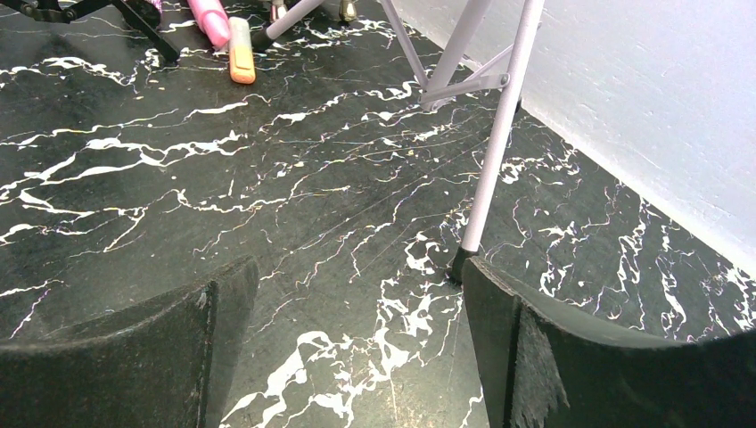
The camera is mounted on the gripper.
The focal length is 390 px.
What about the pink microphone located at (211, 17), within 200 mm of the jaw tips? -> nope
